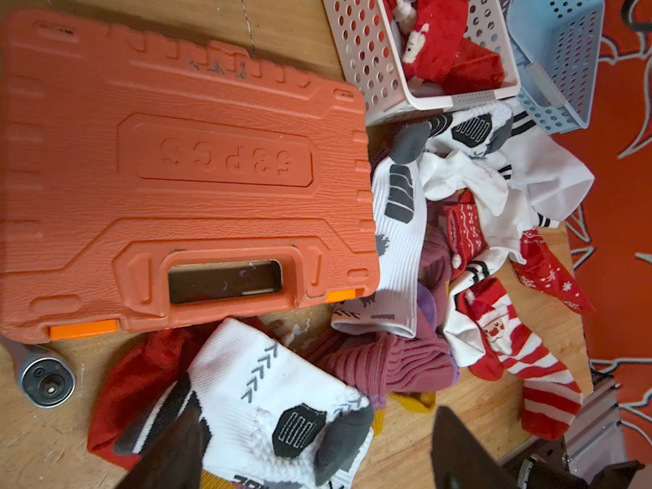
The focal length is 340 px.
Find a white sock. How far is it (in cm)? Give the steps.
Position in the image: (385, 311)
Edge pixels: (373, 331), (389, 157)
Size in pixels = √((389 − 373)² + (331 − 157)²) = 175 px
Real size ≈ 16.3 cm
Distance = focal length × real size / size in pixels = 340 × 16.3 / 175 = 31.7 cm
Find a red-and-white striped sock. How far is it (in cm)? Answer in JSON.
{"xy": [552, 394], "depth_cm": 45.1}
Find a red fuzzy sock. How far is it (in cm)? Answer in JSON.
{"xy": [541, 274], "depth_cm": 47.5}
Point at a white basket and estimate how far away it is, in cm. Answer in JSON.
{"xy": [351, 28], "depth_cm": 35.5}
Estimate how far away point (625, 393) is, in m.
0.627
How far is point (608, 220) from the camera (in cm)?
63.2
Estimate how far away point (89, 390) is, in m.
0.240
